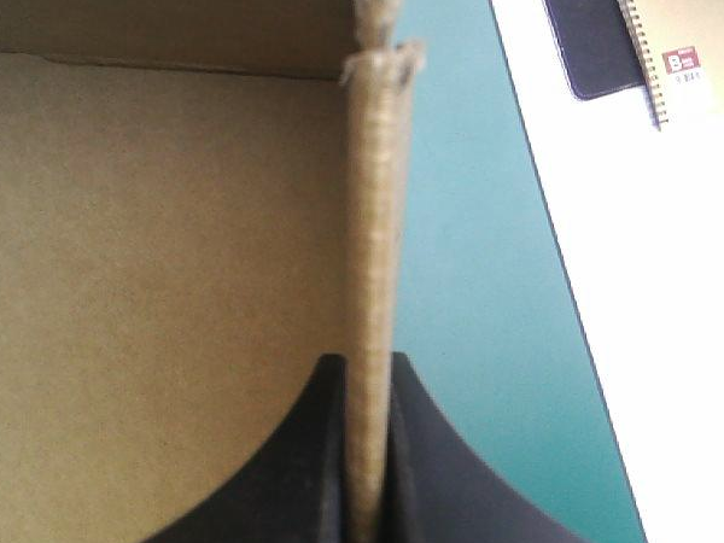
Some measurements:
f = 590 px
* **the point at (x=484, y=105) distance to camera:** 0.337 m
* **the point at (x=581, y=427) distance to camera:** 0.340 m
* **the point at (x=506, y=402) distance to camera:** 0.334 m
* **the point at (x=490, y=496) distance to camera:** 0.074 m
